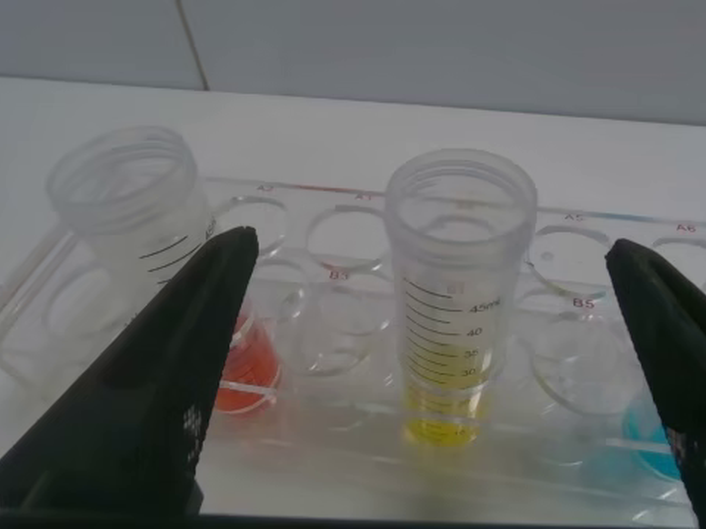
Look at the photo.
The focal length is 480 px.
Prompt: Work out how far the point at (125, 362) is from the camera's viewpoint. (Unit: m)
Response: 0.082 meters

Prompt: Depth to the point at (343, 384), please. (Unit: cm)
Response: 17.6 centimeters

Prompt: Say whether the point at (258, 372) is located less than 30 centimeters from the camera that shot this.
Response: yes

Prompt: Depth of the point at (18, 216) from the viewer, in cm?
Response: 29.1 centimeters

